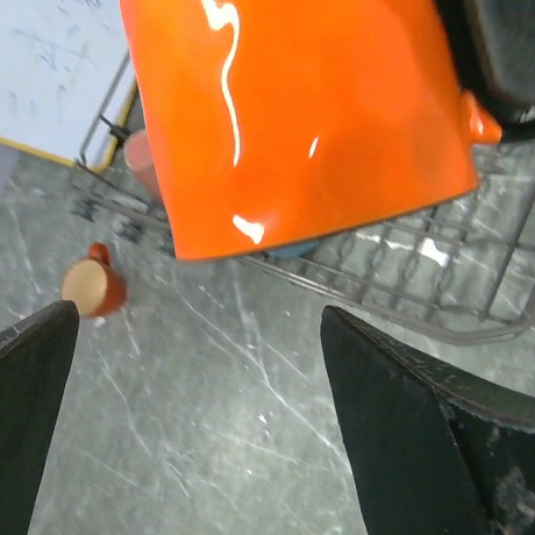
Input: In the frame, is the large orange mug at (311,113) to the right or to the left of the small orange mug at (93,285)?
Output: right
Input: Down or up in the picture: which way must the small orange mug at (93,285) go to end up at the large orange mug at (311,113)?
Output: up
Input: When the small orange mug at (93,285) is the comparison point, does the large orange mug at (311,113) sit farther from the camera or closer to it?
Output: closer
